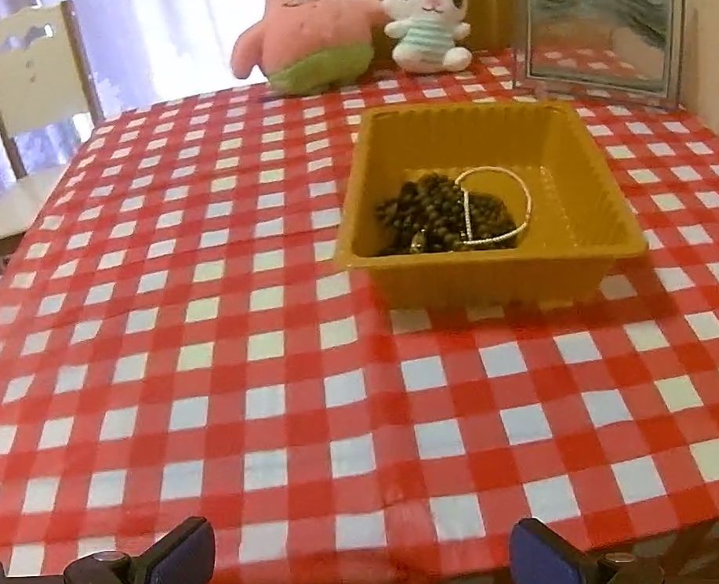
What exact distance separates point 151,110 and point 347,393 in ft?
2.294

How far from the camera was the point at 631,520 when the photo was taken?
0.919 ft

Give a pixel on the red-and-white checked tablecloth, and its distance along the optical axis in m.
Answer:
(286, 355), 0.422 m

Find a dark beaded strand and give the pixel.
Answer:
(427,218)

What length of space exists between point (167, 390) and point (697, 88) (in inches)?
28.44

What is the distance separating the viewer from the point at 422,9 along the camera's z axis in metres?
0.762

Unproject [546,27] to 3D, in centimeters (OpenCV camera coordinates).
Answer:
(23.5, -34.9, 67.6)

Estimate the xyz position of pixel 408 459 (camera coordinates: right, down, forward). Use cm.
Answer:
(2.9, 9.8, 33.5)

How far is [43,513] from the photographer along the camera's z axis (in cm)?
33.1

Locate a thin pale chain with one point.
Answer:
[510, 202]

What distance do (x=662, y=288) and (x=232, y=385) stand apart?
13.28 inches

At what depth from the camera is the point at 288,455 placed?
35.0 centimetres

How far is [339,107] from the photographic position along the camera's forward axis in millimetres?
766

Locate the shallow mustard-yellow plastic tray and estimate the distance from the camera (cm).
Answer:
(592, 159), 46.5 cm

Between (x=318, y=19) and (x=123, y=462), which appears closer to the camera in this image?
(x=123, y=462)

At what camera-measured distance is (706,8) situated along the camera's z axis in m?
0.583

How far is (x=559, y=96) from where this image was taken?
0.713m

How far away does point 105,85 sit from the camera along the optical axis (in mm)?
1661

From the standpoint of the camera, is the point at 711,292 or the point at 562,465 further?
the point at 711,292

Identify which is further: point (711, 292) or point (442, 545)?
point (711, 292)

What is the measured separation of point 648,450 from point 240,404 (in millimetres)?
267
